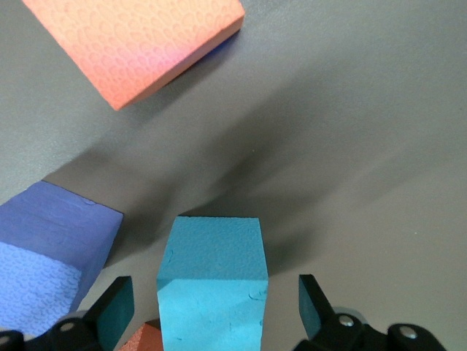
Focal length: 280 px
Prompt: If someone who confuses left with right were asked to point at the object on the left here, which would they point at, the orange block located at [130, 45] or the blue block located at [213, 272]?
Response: the blue block

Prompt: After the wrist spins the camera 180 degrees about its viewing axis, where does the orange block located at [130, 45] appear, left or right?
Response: right

